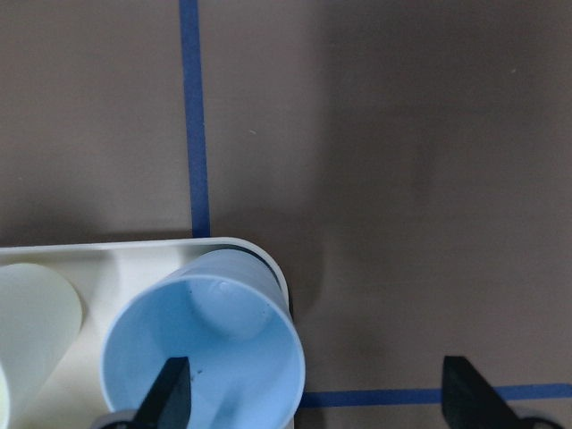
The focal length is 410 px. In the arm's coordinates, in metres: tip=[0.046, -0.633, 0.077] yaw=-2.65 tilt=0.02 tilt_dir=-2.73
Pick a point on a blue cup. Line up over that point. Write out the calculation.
Blue cup: at (201, 358)
Going straight down, the gripper lands at: (307, 300)
Error right in the image ≈ -0.058 m
Error up in the image ≈ -0.021 m
Image right, in the arm's axes = (cos(yaw), sin(yaw)) = (cos(-2.65), sin(-2.65)) = (-0.882, -0.472)
Image up, in the arm's axes = (-sin(yaw), cos(yaw)) = (0.472, -0.882)
Move = error right × image right + error up × image up = -0.058 × (-0.882, -0.472) + (-0.021) × (0.472, -0.882) = (0.041, 0.046) m
Goal = tip + move = (0.046, -0.633) + (0.041, 0.046) = (0.087, -0.587) m
Distance to move = √(0.041² + 0.046²) = 0.062 m
Lined up already (within 0.02 m)? 0.062 ≥ 0.02, so no
